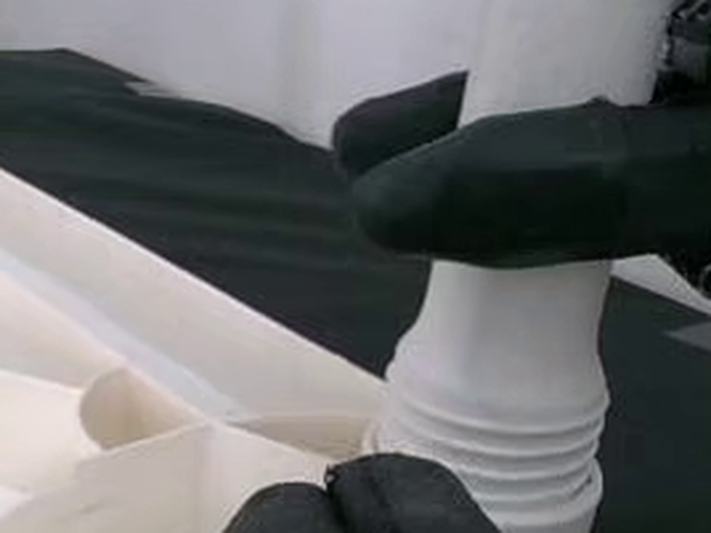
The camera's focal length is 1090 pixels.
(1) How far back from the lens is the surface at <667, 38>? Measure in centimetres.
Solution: ~21.9 cm
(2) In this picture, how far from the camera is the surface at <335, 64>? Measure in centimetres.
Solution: ~75.3 cm
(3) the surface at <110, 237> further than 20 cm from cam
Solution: yes
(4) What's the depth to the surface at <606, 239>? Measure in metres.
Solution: ~0.202 m
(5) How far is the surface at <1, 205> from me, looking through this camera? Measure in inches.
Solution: ~15.1 in
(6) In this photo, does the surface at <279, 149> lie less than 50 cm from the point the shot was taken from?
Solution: no
